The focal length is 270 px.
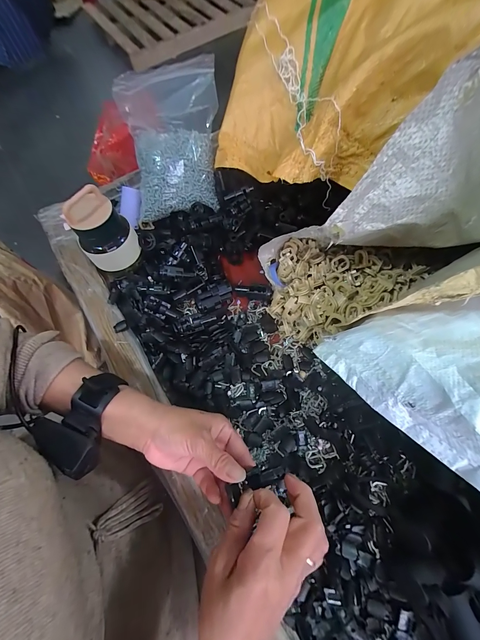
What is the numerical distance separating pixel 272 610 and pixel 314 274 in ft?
1.108

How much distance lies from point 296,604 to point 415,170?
42.9cm

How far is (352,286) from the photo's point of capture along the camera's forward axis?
0.357 meters

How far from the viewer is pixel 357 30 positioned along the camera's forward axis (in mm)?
331

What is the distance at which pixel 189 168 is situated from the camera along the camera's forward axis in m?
0.408

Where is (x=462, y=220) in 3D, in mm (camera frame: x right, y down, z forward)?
(224, -100, 272)

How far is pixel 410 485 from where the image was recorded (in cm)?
29.5

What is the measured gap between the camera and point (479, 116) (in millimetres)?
230

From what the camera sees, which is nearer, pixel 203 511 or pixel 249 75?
pixel 203 511

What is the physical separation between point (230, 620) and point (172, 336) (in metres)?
0.281

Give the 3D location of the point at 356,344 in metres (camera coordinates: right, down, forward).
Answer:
(0.125, 0.027, 0.289)

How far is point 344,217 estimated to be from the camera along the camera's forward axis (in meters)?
0.269

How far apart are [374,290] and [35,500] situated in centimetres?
39.2

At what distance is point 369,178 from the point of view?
0.807 ft

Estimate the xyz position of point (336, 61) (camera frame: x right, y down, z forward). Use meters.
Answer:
(0.122, -0.329, 0.342)

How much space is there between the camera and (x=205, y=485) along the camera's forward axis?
0.257 metres

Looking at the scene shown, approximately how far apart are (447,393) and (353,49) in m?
0.409

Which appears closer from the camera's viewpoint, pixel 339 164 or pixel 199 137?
pixel 339 164

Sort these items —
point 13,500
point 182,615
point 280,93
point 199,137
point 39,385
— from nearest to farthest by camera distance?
point 13,500 → point 39,385 → point 182,615 → point 280,93 → point 199,137

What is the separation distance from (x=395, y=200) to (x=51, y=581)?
40.4cm

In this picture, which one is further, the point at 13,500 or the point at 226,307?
the point at 226,307

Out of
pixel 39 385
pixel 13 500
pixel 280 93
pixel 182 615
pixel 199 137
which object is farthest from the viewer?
pixel 199 137

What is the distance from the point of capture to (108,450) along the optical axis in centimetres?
35.0
